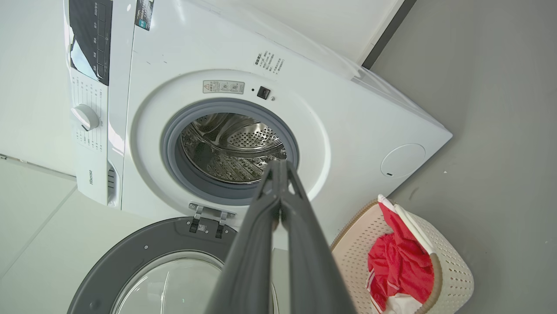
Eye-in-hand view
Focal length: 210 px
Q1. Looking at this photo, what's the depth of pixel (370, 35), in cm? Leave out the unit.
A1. 88.5

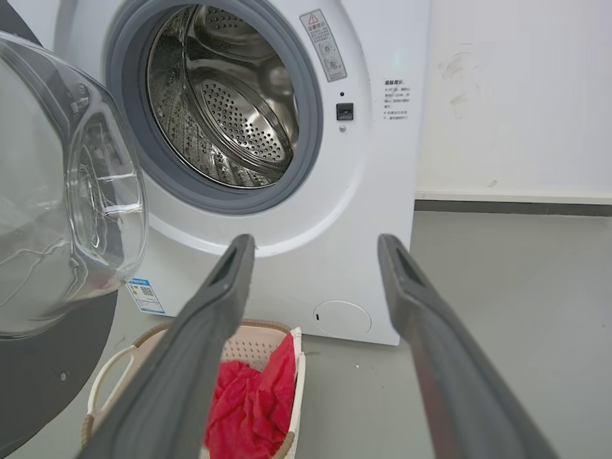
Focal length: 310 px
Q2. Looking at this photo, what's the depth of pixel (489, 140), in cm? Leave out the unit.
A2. 90.9

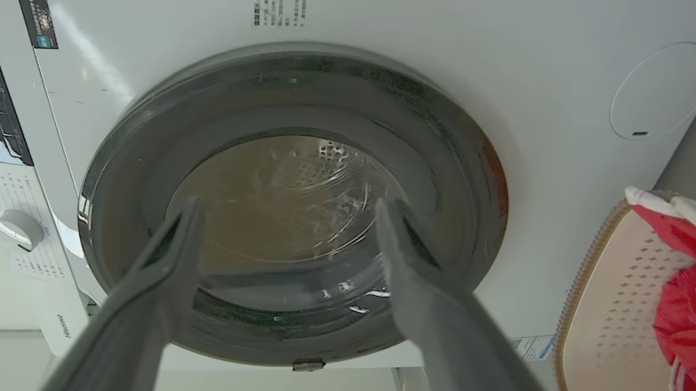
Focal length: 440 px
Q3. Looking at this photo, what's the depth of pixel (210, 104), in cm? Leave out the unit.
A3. 37.5

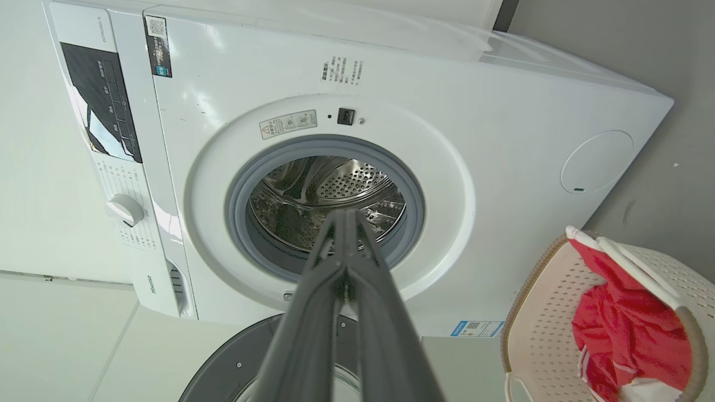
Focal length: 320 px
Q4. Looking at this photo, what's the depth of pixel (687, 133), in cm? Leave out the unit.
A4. 45.5

